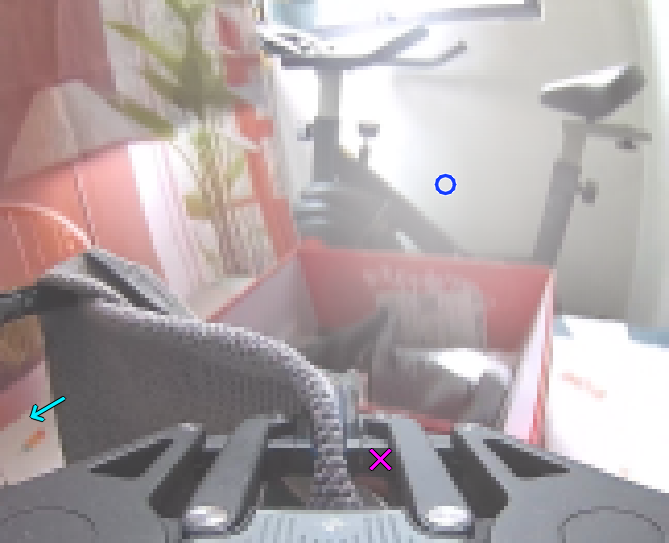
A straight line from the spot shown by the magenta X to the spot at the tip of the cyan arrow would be 60 centimetres long.
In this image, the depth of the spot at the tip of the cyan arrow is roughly 44 centimetres.
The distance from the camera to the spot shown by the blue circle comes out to 117 centimetres.
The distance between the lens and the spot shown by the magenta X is 9 centimetres.
